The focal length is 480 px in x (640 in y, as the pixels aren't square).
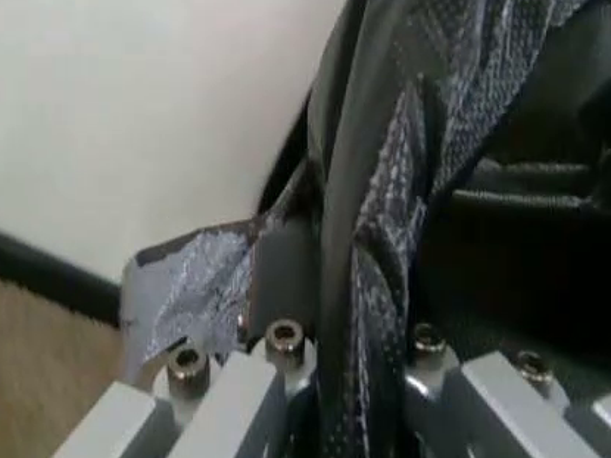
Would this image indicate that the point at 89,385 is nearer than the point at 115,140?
No

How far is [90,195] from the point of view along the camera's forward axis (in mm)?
461

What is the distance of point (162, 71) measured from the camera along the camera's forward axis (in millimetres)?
400

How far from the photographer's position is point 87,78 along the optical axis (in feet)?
1.300

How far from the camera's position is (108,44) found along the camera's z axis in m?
0.383

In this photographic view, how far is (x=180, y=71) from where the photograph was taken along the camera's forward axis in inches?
15.82

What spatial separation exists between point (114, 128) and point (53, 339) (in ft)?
0.667

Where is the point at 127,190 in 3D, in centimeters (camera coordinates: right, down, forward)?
(-17.6, -2.8, 46.2)

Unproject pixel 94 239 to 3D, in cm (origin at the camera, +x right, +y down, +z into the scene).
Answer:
(-22.2, 0.8, 49.0)

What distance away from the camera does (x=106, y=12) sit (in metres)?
0.369

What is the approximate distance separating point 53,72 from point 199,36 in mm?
128

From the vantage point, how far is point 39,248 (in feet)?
1.607

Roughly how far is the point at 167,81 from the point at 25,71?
11.8 centimetres

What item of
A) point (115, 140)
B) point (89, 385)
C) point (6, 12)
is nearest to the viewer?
point (6, 12)

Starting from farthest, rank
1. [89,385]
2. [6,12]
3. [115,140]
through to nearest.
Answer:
[89,385] > [115,140] > [6,12]

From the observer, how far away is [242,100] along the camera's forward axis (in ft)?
1.385

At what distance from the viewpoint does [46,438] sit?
45.7 cm

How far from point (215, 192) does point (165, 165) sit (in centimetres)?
5.3

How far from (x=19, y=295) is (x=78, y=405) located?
113mm

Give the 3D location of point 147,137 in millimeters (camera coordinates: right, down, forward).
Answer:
(-146, -63, 433)

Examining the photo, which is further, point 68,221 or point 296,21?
point 68,221

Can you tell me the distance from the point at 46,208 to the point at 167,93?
0.166m
